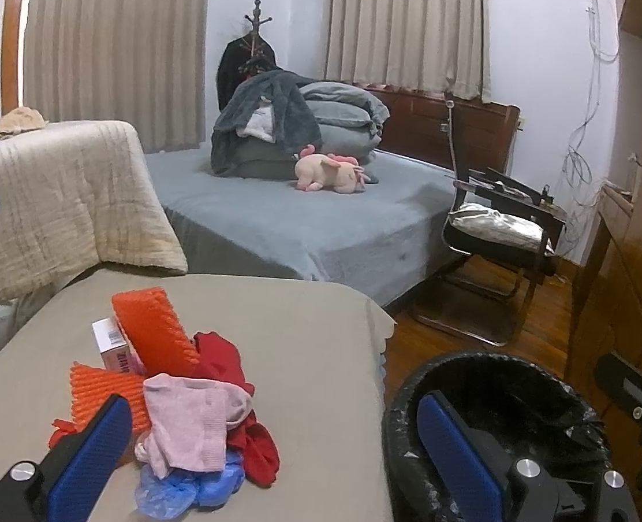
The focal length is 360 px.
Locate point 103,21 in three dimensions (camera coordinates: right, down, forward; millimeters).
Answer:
(-1403, -1716, 1674)

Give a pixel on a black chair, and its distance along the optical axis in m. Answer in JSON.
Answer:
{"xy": [495, 241], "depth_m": 1.222}

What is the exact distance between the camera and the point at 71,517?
5.4 centimetres

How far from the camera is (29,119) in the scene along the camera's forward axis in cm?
52.6

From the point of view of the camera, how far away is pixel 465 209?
141.1 centimetres

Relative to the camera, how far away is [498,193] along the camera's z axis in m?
1.13

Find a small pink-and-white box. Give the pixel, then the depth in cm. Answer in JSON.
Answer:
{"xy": [111, 342], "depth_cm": 30.7}

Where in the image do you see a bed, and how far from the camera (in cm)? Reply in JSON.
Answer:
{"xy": [305, 218], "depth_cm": 109.8}

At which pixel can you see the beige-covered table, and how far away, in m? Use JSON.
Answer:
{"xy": [305, 316], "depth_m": 0.564}

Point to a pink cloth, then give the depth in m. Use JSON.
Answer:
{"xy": [189, 420], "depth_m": 0.280}

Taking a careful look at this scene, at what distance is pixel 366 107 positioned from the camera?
156.2cm

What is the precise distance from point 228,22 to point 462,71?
1.93 meters

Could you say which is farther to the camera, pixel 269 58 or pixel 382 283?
pixel 269 58

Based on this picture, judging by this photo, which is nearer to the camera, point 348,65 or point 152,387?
point 152,387

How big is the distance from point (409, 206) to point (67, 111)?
2.22 metres

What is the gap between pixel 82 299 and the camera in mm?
524

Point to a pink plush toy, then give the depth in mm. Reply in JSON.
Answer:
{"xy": [331, 171], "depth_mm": 1432}

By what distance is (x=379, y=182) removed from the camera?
171.1 cm

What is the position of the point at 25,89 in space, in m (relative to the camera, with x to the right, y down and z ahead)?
(-1.821, -1.183, 1.474)

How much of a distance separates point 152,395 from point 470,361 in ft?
1.43

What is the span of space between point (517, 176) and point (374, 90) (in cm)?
131.2

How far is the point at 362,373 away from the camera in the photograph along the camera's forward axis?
18.30 inches

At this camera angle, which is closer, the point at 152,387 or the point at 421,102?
the point at 152,387
